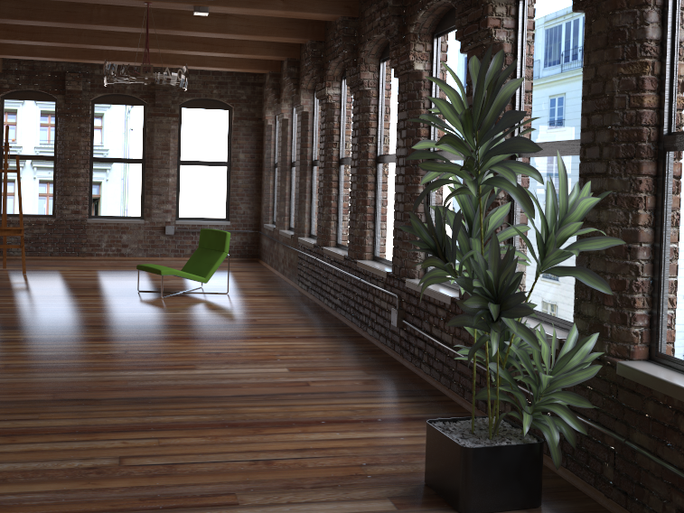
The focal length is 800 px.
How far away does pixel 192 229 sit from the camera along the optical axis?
13.9 meters

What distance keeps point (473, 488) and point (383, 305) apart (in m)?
3.56

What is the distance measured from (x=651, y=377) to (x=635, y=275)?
0.49 meters

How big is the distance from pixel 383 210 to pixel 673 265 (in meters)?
4.28

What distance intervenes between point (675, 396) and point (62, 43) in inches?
349

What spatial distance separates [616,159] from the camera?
380cm

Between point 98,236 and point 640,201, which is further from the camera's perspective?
point 98,236

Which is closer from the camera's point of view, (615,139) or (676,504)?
(676,504)

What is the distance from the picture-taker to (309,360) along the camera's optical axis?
6.61 meters

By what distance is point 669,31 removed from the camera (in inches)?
143

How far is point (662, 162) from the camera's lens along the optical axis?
12.1 ft

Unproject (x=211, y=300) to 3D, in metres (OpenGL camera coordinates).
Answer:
(-1.55, -0.52, -9.56)

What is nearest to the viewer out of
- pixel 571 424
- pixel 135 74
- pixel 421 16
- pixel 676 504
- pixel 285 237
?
pixel 676 504

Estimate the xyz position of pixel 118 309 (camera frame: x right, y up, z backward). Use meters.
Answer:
(-2.43, -0.57, -8.69)

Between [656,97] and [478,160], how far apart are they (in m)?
0.89

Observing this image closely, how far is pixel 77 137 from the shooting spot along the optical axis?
13.3 m

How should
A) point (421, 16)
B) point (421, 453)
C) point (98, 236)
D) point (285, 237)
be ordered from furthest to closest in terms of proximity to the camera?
point (98, 236) → point (285, 237) → point (421, 16) → point (421, 453)

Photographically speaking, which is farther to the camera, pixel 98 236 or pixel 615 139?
pixel 98 236

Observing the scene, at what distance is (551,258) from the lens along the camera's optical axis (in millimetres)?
3584

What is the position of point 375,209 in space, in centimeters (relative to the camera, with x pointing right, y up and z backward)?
(33, 47, -799)

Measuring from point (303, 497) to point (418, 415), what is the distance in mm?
1538

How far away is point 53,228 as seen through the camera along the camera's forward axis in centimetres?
1332

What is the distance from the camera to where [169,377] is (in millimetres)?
5900
